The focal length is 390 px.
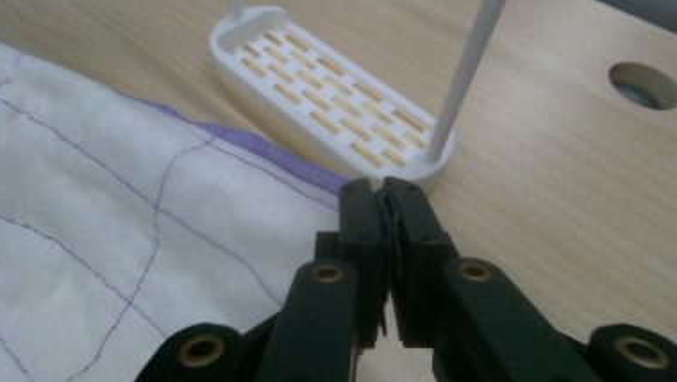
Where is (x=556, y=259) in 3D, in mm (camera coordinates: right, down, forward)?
(110, 35, 194)

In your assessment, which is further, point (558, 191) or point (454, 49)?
point (454, 49)

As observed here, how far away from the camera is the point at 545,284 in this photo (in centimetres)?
18.7

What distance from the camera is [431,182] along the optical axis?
19.6cm

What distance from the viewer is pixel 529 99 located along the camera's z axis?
0.840 feet

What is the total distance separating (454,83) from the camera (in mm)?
153

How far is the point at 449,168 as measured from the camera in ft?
0.726

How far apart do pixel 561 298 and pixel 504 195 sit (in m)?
0.059

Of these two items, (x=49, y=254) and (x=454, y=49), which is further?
(x=454, y=49)

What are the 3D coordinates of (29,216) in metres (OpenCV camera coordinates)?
(-0.133, 0.011, 0.165)

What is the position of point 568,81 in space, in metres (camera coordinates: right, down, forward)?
(0.161, -0.077, 0.268)

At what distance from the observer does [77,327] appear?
15.9 centimetres

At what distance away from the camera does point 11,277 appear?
168mm

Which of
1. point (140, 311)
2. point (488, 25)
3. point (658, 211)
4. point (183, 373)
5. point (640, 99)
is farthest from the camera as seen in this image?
point (640, 99)

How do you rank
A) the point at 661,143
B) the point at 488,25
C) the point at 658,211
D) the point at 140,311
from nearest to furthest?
the point at 488,25 < the point at 140,311 < the point at 658,211 < the point at 661,143

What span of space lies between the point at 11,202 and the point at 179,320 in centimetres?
9.4

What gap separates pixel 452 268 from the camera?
0.071 m

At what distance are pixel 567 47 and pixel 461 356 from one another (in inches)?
11.97

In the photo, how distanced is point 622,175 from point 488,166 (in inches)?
3.18

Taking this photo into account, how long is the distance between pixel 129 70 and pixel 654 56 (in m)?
0.378

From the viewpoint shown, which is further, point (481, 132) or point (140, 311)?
point (481, 132)

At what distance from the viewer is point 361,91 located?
23.4 centimetres

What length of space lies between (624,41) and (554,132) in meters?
0.131
